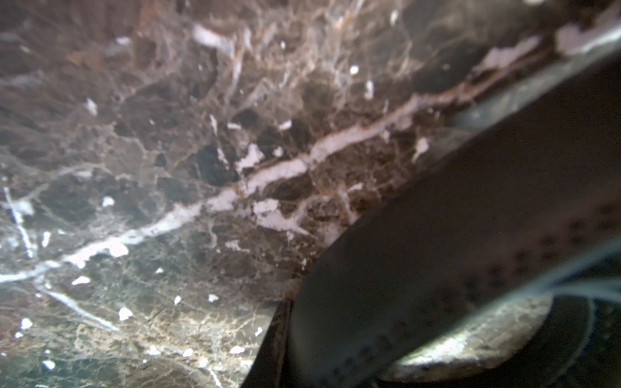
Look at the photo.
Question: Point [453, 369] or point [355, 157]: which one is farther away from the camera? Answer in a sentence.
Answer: I'd go with point [453, 369].

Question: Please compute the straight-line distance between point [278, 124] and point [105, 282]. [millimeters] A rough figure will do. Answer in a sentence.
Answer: I get 95 mm.

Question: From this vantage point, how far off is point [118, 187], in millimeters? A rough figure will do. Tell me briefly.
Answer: Around 72 mm.

